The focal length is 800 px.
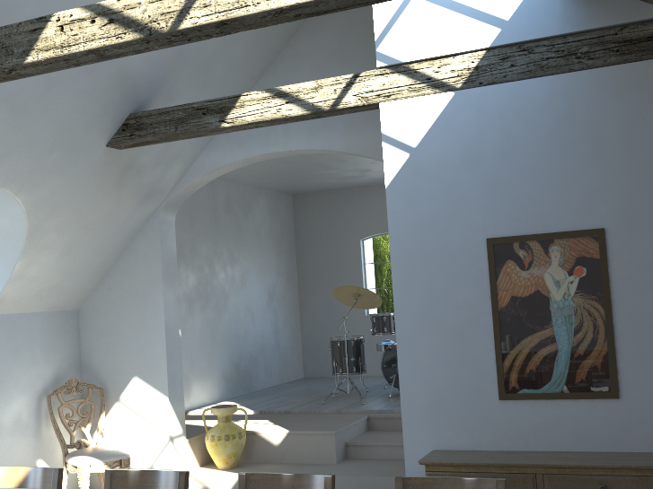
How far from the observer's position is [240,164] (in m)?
7.57

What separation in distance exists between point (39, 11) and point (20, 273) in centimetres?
269

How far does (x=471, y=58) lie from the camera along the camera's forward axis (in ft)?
17.3

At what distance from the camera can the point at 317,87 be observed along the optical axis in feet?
18.8

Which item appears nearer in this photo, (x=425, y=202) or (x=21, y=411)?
(x=425, y=202)

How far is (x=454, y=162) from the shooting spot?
528 cm

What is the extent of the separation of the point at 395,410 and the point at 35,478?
16.5 feet

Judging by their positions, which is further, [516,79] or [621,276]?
[516,79]

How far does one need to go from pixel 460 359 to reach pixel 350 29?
326cm

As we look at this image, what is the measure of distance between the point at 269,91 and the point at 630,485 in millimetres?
3568

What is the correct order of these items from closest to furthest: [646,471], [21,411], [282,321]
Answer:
[646,471], [21,411], [282,321]

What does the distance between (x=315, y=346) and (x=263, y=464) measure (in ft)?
15.7

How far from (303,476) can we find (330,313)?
9040mm

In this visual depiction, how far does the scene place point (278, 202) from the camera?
1244cm

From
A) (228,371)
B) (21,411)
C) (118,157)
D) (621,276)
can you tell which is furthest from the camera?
(228,371)

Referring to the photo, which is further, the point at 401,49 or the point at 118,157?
the point at 118,157

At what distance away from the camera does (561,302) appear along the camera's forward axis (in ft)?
16.3

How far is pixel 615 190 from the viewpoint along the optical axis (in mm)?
4872

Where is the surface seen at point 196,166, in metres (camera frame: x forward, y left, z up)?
(7.58, 1.23, 0.74)

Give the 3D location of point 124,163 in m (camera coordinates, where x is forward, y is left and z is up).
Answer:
(6.80, 1.72, 0.69)

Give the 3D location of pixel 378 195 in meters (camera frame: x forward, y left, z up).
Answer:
(12.32, -0.81, 0.77)

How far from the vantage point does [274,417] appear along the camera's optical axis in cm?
885

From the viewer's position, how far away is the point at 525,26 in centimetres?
513
